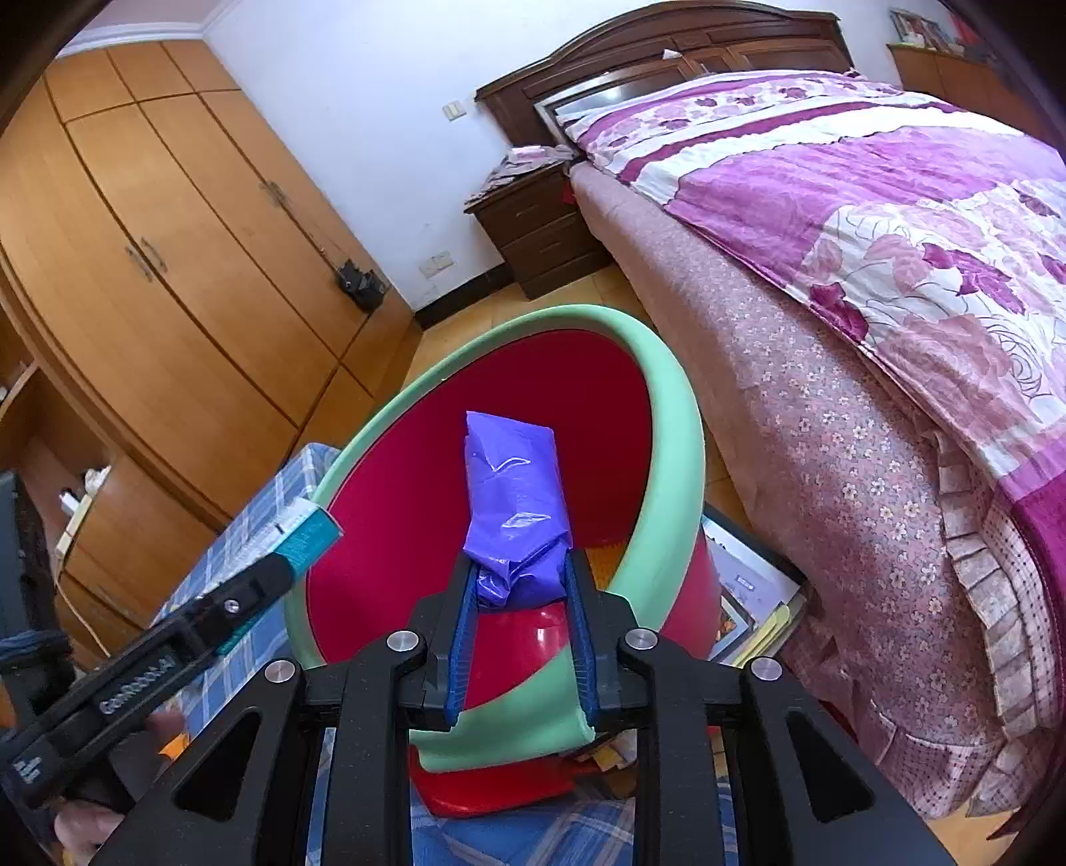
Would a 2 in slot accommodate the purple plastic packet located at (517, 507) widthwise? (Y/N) Y.
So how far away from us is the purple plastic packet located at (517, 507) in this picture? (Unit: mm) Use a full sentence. The camera is separated from the purple plastic packet located at (517, 507) by 127 mm.
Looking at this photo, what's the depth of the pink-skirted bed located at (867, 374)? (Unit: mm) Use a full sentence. The estimated depth of the pink-skirted bed located at (867, 374) from the camera is 226 mm.
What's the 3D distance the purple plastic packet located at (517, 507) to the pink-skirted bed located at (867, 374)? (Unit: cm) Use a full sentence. The real-world distance between the purple plastic packet located at (517, 507) and the pink-skirted bed located at (867, 374) is approximately 28.9 cm.
